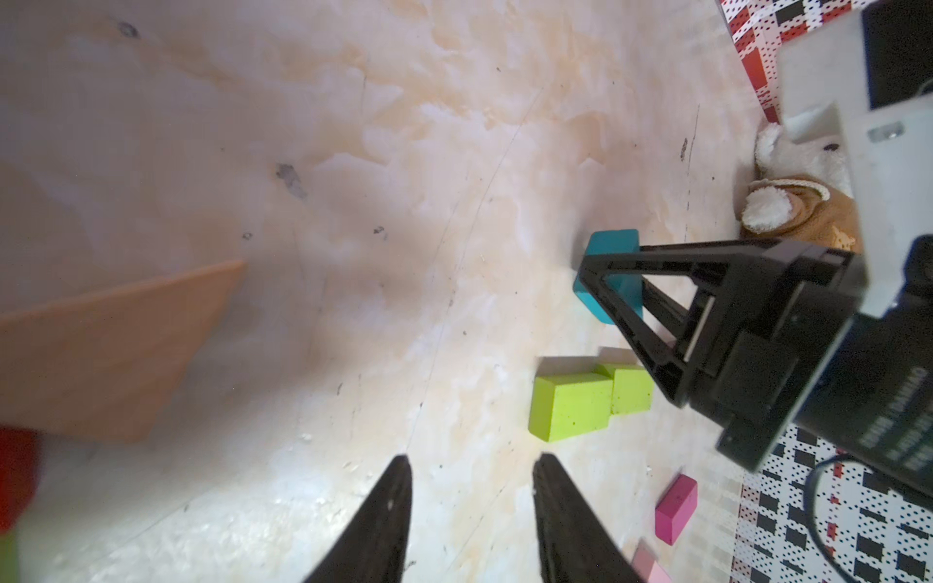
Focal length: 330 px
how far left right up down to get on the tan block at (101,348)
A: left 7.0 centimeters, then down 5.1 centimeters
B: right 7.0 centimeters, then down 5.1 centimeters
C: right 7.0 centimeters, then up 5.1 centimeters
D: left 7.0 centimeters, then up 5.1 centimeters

D

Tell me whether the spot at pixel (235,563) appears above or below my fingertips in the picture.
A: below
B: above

A

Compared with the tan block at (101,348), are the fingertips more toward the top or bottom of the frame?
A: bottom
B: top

A

